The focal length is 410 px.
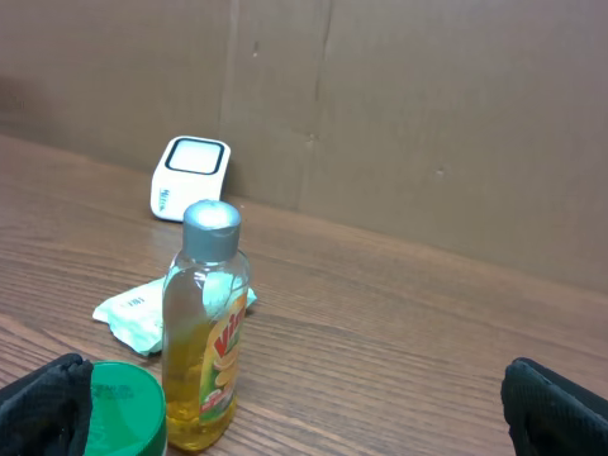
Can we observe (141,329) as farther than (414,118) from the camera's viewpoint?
No

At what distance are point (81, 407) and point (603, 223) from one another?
641 millimetres

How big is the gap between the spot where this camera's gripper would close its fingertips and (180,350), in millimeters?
162

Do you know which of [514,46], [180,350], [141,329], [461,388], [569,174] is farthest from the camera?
[569,174]

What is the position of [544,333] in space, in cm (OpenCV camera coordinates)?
(27.1, 11.9, 45.9)

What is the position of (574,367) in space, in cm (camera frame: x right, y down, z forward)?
(27.4, 14.2, 41.1)

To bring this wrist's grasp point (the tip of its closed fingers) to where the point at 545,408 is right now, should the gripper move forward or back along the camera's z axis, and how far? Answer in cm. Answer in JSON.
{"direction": "back", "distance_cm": 1.7}

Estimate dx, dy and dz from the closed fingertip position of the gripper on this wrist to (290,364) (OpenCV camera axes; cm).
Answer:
(-1.2, 8.3, 25.9)

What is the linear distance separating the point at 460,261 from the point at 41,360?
509 millimetres

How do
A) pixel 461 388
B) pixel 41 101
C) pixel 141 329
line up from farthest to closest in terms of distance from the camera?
pixel 41 101, pixel 461 388, pixel 141 329

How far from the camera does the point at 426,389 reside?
1.158 feet

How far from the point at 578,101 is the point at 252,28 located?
438 millimetres

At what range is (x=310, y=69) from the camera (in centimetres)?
57.6

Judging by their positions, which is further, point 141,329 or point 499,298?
point 499,298

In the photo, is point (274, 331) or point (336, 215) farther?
point (336, 215)

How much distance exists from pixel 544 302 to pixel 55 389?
22.44 inches

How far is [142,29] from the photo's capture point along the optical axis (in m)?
0.627

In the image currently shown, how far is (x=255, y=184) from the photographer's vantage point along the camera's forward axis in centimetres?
66.8

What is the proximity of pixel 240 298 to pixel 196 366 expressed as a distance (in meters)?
0.047

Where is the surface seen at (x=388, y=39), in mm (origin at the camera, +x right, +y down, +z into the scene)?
(111, -247, 535)

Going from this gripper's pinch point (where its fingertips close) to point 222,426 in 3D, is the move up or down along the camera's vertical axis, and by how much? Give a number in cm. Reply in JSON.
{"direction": "down", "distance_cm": 9.9}

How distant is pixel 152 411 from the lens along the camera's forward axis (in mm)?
198

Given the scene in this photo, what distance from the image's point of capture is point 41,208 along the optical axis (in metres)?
0.534

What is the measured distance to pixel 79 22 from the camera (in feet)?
2.148

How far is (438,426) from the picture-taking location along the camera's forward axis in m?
0.319

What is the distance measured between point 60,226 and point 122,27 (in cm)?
33.9

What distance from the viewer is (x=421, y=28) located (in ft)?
1.706
